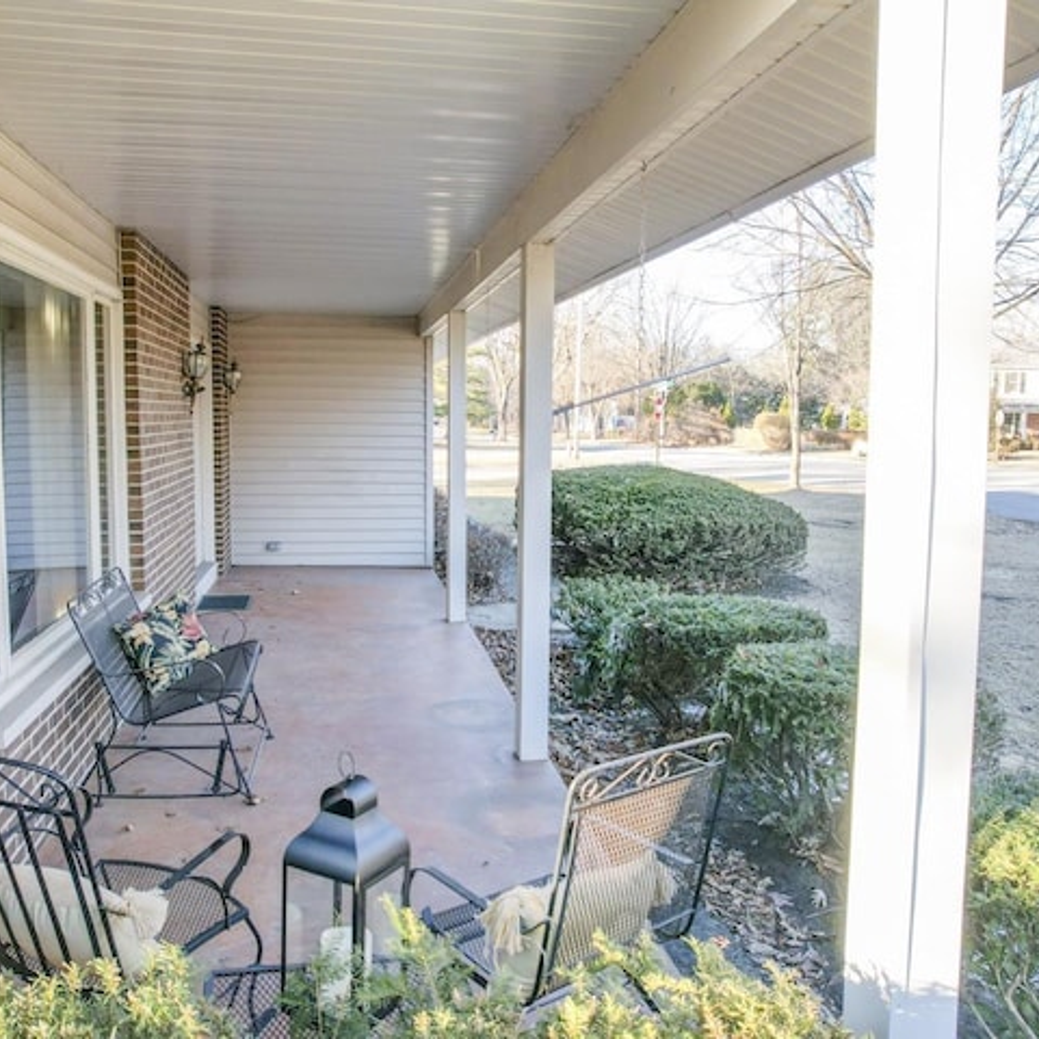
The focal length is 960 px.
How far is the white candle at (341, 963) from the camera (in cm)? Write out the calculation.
Endpoints: (336, 925), (336, 1005)
Real size ≈ 12.0 cm
Apparent size = 1005 − 925 = 80 px
Distance = focal length × real size ÷ apparent size = 960 × 12.0 ÷ 80 = 144.0 cm
